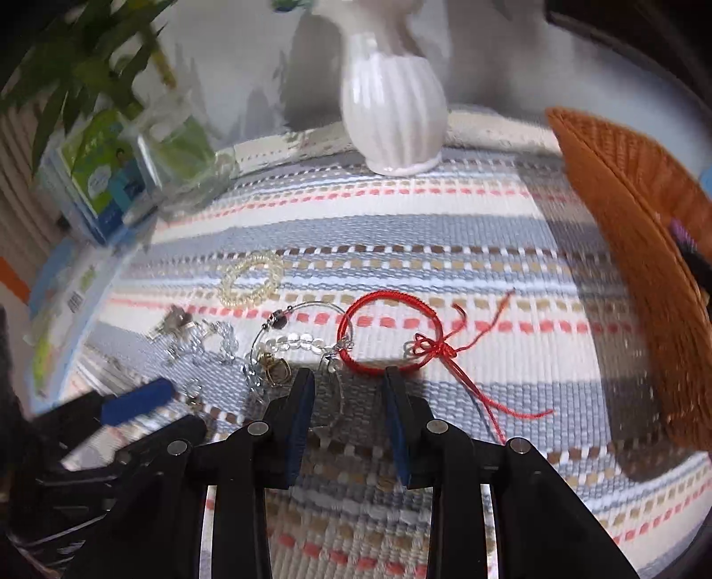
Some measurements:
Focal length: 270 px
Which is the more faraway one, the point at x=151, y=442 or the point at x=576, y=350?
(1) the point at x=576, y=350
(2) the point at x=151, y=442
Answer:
1
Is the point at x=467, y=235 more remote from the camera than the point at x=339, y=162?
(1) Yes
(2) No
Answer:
2
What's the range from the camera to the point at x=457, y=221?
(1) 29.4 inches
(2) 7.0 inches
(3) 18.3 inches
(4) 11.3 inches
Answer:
2
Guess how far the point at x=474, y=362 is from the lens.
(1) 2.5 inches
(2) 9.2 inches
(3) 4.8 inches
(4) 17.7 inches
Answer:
3
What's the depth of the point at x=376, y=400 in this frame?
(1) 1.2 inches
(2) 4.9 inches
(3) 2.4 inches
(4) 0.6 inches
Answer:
2
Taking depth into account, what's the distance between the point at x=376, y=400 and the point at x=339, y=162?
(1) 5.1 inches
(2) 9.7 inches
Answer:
2
